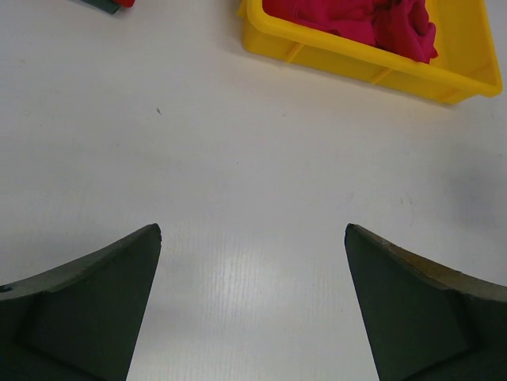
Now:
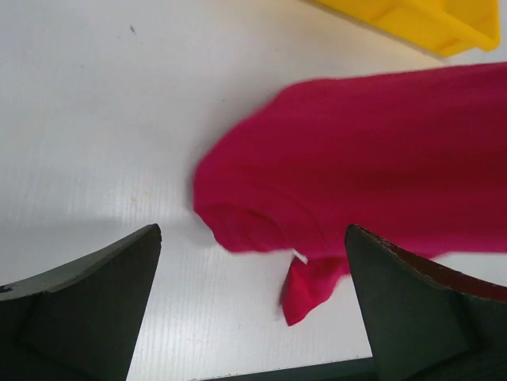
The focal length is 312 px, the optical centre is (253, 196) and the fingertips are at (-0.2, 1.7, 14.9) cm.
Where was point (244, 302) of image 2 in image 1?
[263, 352]
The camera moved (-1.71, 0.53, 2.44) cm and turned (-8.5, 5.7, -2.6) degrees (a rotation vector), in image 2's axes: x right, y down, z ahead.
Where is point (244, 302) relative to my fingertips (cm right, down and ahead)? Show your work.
Match in image 1: (263, 352)
Lens distortion: small
Corrected for the turn = (263, 352) rotated by (8.5, -5.7, 2.6) degrees = (227, 298)
Disparity in x = 227 - 244 = -17 px
Pixels from centre = 227 - 253 = -26 px
Depth = (focal length * move right - pixels from centre * move ahead) / disparity = (312 * (-1.71) - (-26) * 2.44) / (-17) = (-533.52 - (-63.44)) / (-17) = -470.08 / (-17) = 27.7 cm
Right of the camera = (x - centre x) * depth / focal length = (244 - 253) * 27.7 / 312 = -0.8 cm
Down from the camera = (y - centre y) * depth / focal length = (302 - 196) * 27.7 / 312 = 9.4 cm
From the fingertips = (right, down, depth) - fingertips = (-0.8, 9.4, 27.7) - (-0.2, 1.7, 14.9) = (-0.6, 7.7, 12.8) cm
Between the fingers? no
